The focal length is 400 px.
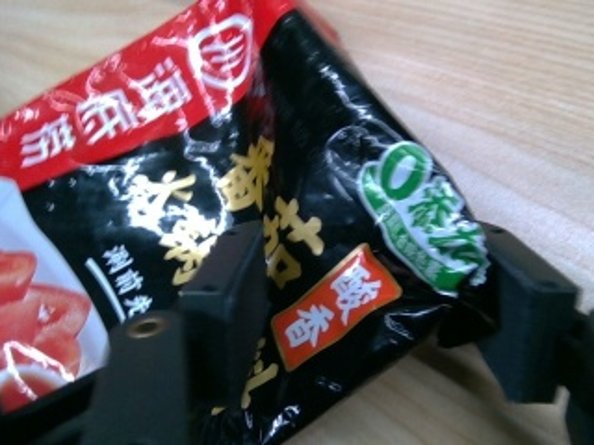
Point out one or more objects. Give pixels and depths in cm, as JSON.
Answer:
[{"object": "packet", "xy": [214, 147], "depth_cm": 11.4}]

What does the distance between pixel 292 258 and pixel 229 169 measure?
0.033m

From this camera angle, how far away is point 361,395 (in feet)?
0.345

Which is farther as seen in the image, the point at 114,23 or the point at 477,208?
the point at 114,23

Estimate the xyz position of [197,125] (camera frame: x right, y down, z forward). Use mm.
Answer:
(-28, -28, 119)

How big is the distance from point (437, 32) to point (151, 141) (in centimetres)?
10.6

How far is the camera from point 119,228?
0.116m

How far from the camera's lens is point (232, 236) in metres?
0.090

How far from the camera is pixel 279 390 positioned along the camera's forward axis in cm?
8.9

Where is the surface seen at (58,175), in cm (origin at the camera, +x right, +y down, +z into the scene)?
(-7.5, -1.5, 13.2)

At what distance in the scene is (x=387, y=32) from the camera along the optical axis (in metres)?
0.150

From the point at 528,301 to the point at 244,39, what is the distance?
10.2 cm

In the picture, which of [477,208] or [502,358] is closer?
[502,358]

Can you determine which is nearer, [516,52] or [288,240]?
[288,240]

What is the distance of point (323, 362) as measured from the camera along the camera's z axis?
0.085 m

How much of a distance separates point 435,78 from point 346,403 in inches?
4.22

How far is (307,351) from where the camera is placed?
0.087 metres

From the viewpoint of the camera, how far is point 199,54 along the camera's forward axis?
0.409ft
